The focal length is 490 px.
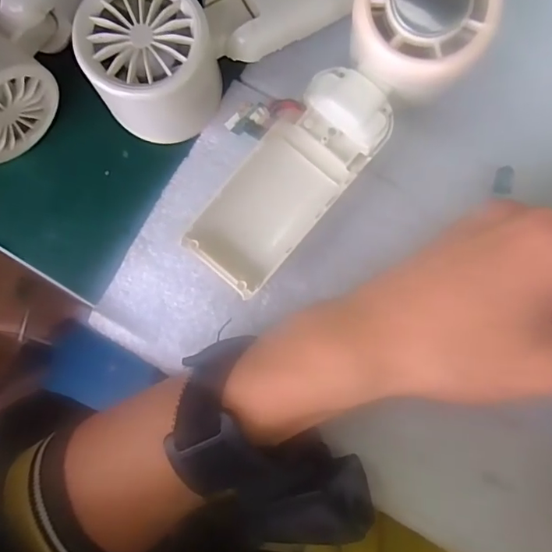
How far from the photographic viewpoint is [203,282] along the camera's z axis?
0.800 ft

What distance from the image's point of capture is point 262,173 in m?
0.22

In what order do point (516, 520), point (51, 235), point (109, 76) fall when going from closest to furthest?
point (109, 76) < point (516, 520) < point (51, 235)

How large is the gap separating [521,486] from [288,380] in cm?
13.4

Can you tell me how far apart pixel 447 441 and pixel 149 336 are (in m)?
0.15

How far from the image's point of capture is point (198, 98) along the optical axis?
220mm

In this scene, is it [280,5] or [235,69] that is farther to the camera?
[235,69]

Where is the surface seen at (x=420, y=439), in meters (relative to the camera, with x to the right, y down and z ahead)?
(0.070, 0.079, 0.237)

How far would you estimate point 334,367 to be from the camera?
0.18 meters

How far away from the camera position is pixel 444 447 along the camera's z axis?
23.6 cm

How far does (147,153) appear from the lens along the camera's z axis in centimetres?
25.7

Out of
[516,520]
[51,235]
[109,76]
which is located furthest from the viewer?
[51,235]

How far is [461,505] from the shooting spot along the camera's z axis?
9.13 inches

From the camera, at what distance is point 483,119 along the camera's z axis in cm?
23.7

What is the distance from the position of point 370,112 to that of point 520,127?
8.5 cm

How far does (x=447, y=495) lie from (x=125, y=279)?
0.19m

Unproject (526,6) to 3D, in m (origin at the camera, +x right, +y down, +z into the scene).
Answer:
(0.123, -0.132, 0.233)

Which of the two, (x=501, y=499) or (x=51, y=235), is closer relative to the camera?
(x=501, y=499)

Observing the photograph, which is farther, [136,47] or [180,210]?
[180,210]

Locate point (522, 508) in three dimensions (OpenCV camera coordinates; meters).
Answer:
(0.116, 0.109, 0.227)

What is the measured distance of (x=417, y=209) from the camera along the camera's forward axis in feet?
0.77

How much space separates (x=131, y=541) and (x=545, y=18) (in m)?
0.30

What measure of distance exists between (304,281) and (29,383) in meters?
0.83
